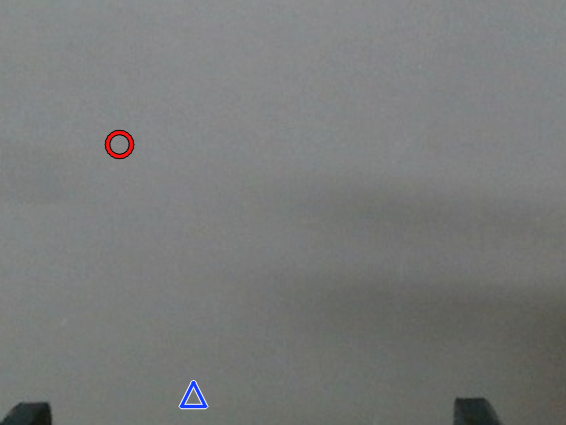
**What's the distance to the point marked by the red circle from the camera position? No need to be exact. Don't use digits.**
five hundred eighty-eight millimetres

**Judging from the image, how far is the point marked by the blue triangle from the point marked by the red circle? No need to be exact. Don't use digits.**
two hundred forty-seven millimetres

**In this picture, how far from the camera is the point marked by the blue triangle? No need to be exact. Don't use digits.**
six hundred sixty millimetres

